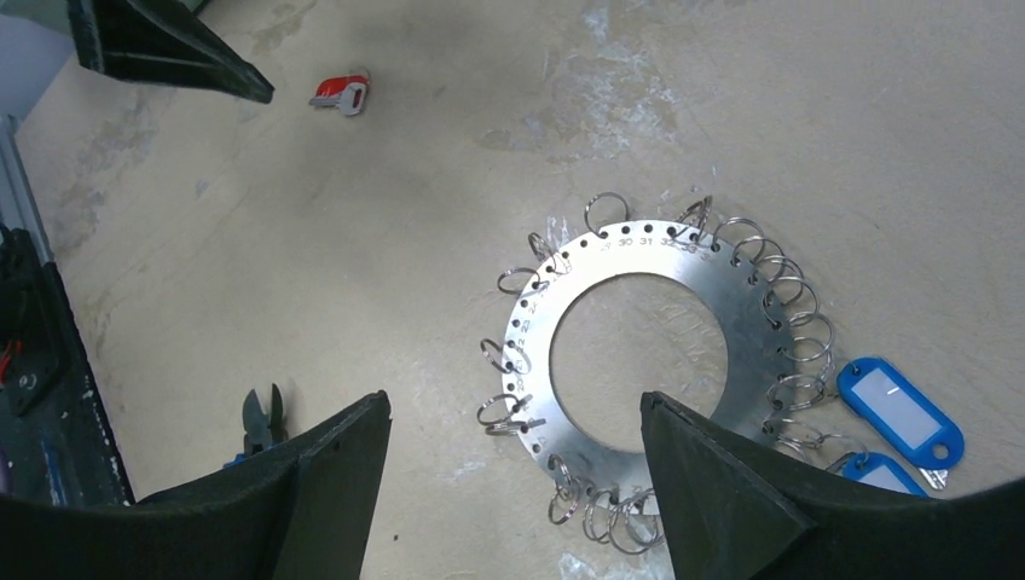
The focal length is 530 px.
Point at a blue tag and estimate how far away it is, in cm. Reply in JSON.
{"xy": [880, 395], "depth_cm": 20.7}
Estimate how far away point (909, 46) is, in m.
0.234
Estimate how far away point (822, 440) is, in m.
0.215
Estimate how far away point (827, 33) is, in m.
0.250
